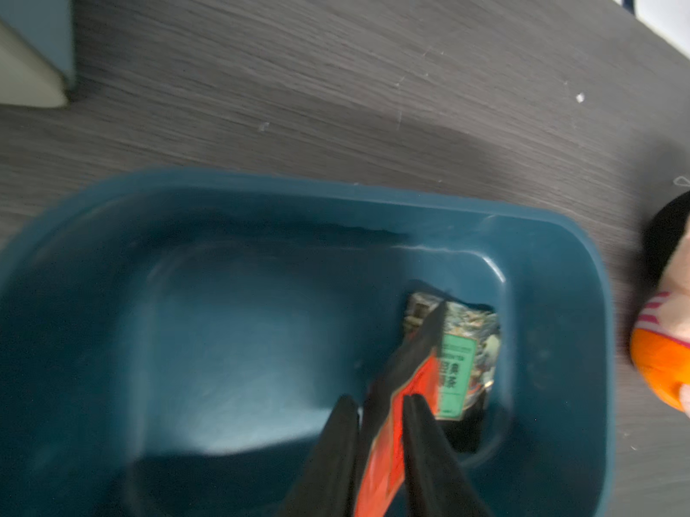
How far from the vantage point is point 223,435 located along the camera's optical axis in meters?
0.149

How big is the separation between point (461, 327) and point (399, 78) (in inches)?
6.11

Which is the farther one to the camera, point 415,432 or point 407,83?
point 407,83

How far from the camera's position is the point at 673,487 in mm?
257

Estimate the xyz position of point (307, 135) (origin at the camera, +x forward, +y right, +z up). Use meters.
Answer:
(0.166, -0.020, 0.066)

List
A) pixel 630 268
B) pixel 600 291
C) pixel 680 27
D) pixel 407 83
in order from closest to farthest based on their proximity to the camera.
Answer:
pixel 600 291 → pixel 407 83 → pixel 630 268 → pixel 680 27

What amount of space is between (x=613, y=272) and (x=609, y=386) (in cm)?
14.7

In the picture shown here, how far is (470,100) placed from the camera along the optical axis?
0.197 metres

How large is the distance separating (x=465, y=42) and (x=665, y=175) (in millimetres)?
258

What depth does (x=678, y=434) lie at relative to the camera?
0.261 meters

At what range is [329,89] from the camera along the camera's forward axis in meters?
0.170

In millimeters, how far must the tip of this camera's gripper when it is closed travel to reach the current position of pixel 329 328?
70

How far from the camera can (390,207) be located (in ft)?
0.375

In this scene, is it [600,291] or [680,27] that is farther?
[680,27]

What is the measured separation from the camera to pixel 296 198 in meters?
0.103

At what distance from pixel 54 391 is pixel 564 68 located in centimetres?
36.1

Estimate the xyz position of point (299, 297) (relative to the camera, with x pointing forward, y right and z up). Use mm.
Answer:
(159, -23, -19)

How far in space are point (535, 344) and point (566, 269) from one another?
0.184ft

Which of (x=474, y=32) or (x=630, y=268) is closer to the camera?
(x=474, y=32)

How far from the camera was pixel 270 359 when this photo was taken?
15.5 centimetres

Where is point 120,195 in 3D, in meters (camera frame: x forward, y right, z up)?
(0.085, -0.061, 0.016)

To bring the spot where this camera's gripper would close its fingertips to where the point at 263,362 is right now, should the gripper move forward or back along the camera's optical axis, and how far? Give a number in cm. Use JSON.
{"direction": "forward", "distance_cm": 5.8}

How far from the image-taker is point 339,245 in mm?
164

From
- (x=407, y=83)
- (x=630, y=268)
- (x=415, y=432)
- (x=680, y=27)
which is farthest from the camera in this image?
(x=680, y=27)

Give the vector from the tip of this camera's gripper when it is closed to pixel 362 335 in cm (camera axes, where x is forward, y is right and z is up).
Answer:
(7.2, 0.1, 0.6)

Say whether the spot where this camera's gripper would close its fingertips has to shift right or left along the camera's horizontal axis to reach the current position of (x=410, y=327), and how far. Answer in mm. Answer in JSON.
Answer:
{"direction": "right", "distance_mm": 31}

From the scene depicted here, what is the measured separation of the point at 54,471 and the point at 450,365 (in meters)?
0.174
